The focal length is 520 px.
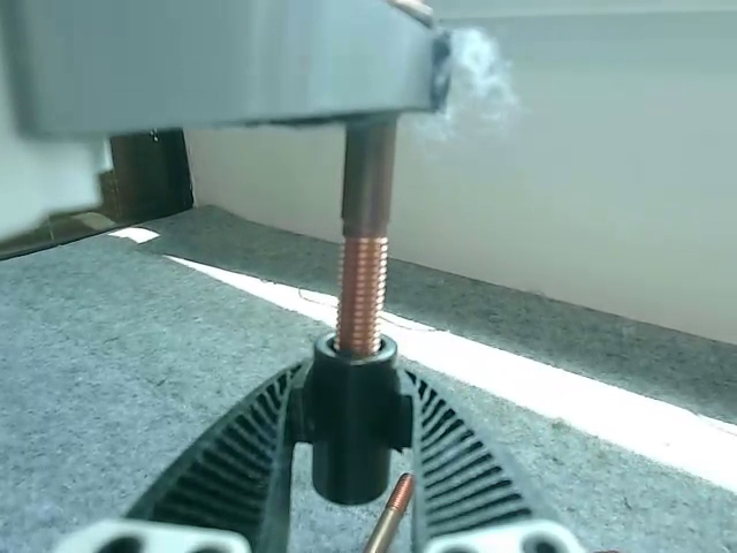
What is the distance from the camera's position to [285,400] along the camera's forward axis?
10.9 centimetres

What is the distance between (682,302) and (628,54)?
0.668 feet

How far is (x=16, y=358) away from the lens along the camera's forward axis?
0.414 meters

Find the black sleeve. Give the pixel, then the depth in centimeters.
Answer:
(348,432), 11.4 centimeters

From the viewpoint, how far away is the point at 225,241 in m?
0.656

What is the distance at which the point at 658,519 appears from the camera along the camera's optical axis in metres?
0.268

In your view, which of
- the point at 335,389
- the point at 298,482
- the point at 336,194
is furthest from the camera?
the point at 336,194

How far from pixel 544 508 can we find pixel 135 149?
75.9cm

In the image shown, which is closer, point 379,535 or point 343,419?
point 343,419

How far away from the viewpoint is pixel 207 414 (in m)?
0.348

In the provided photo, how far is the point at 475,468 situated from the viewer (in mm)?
89

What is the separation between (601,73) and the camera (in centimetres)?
41.0

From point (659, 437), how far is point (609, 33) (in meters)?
0.294

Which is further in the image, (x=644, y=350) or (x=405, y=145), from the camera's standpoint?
(x=405, y=145)

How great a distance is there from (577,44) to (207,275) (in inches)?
16.33

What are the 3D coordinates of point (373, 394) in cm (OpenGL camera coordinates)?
(-0.2, -2.6, -11.3)

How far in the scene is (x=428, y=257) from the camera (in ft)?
1.875

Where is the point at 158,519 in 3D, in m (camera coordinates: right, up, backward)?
(-0.033, -0.036, -0.078)
